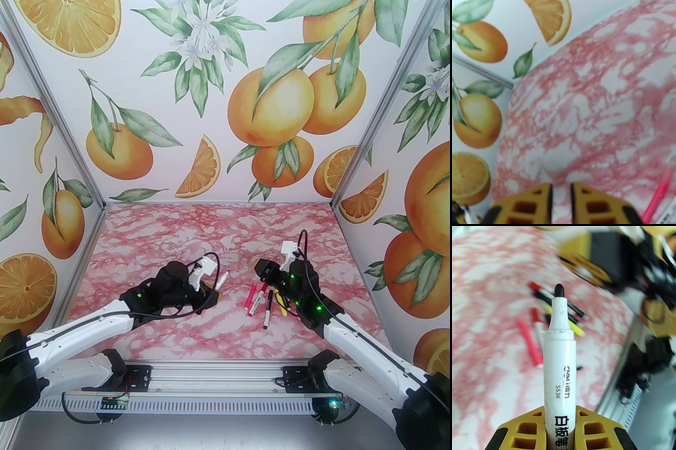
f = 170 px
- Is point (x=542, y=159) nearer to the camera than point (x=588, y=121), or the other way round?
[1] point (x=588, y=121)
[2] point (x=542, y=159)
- 1
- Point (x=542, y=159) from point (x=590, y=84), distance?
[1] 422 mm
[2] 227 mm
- 2
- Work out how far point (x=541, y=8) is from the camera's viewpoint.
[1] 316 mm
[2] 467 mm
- 2
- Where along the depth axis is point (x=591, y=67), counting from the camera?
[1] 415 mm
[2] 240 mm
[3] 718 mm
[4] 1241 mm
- 1
